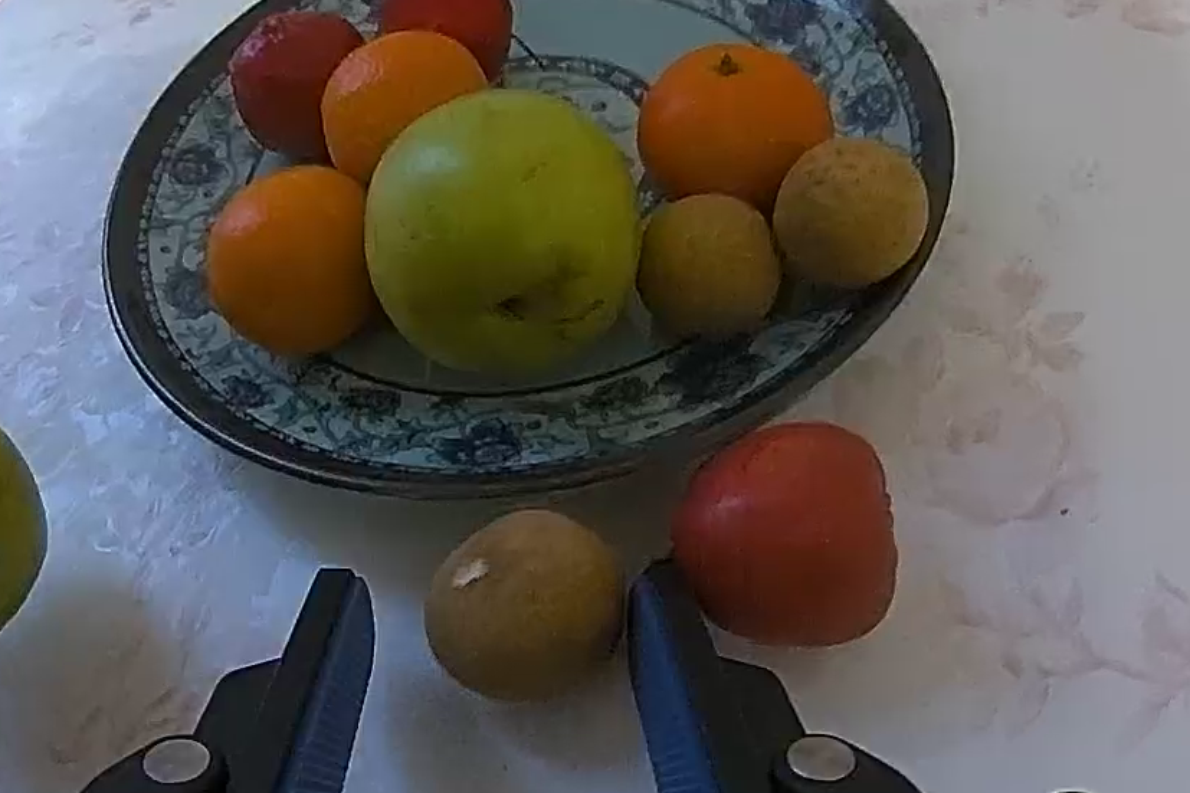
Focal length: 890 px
In the camera's view, which way would the red fruit at pixel column 784, row 537 need to slide to line up with the brown fruit at pixel column 525, row 602: right or left?
left
If the image were flipped vertically, which would be further left, the red fruit at pixel column 784, row 537 or the brown fruit at pixel column 525, row 602?
the brown fruit
With pixel columns counted from the left edge, is the blue-patterned plate at pixel column 159, row 321's column minus the centre column negative or positive?
negative
